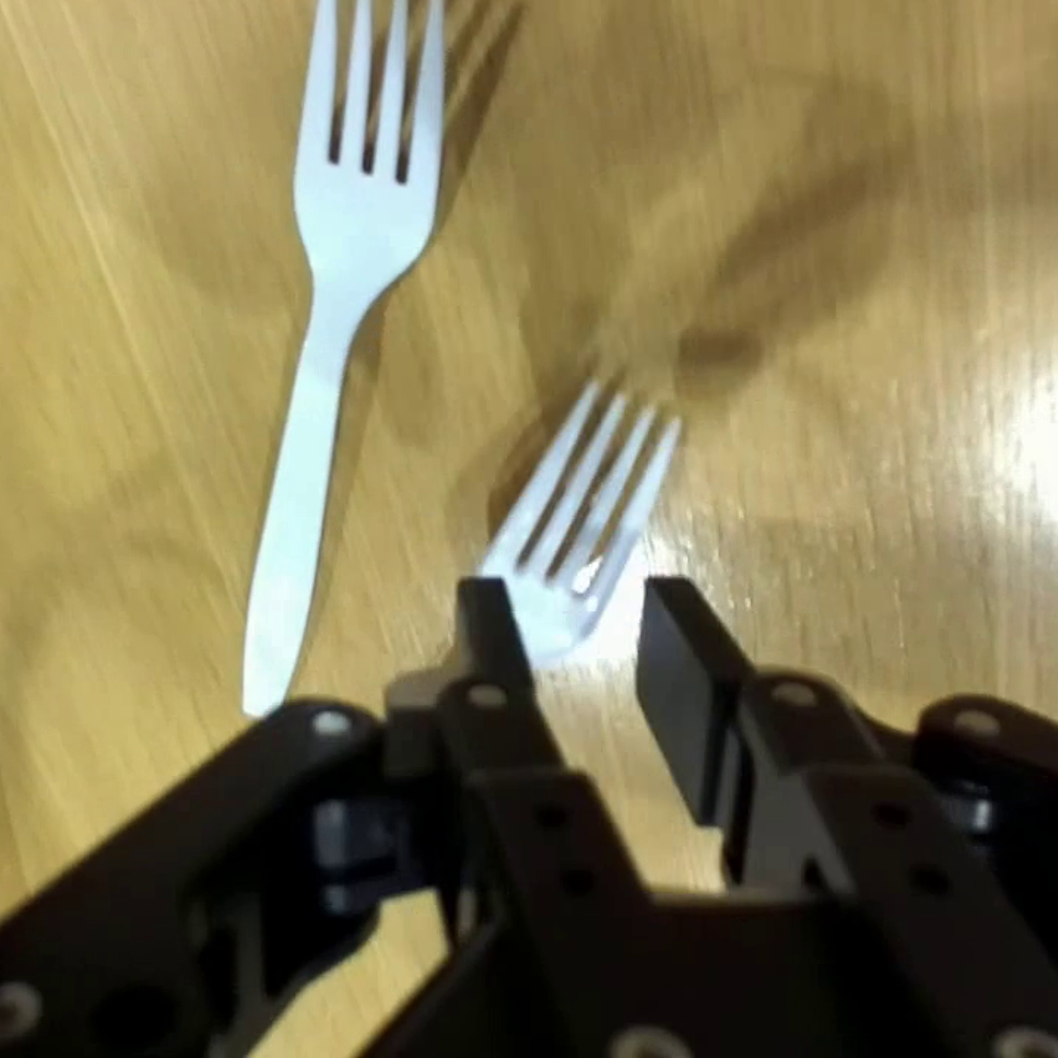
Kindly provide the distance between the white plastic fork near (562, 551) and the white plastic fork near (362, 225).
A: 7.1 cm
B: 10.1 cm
A
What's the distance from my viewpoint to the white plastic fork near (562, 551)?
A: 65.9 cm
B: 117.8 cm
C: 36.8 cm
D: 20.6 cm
D
